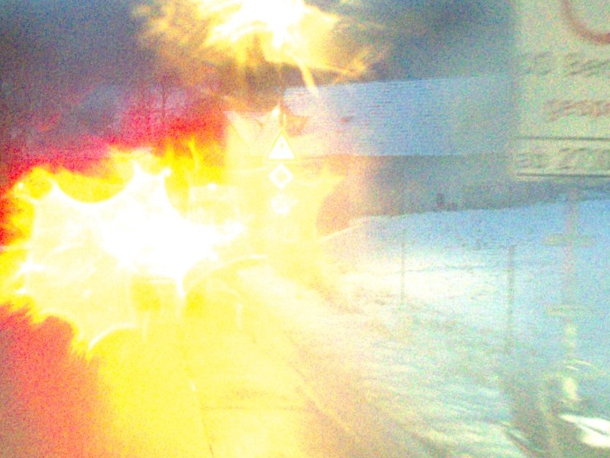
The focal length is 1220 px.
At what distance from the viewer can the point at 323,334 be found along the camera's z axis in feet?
52.1

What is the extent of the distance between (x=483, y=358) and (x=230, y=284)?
8.50 metres

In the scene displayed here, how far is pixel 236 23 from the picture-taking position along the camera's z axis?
26508 millimetres

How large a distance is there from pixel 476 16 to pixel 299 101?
1853 centimetres

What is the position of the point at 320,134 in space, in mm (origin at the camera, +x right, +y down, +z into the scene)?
(343, -1976, 26962)

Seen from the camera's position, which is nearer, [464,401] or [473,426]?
[473,426]

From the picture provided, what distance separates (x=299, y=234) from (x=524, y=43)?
18.7 meters

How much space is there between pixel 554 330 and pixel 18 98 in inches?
1890

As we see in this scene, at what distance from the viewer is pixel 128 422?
903 cm

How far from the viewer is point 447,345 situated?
1511 cm

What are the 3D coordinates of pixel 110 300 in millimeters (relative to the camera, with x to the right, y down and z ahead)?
(-3449, 1215, 21372)

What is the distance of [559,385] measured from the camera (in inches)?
470

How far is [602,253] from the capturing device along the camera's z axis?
27.8 meters

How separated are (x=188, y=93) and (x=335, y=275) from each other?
4.97m

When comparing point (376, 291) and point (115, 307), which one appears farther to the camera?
point (376, 291)

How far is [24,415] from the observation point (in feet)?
31.4

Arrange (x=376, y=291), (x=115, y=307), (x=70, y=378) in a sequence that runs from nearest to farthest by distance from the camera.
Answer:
1. (x=70, y=378)
2. (x=115, y=307)
3. (x=376, y=291)

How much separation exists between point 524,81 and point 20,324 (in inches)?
475

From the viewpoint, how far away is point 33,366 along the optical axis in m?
12.9

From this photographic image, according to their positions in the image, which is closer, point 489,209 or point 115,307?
point 489,209

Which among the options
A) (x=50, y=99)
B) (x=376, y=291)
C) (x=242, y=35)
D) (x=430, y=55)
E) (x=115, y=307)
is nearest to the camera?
(x=430, y=55)

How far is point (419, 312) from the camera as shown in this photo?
19153 mm

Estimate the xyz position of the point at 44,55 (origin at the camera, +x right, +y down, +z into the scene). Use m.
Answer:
(-12.47, -7.92, 57.35)
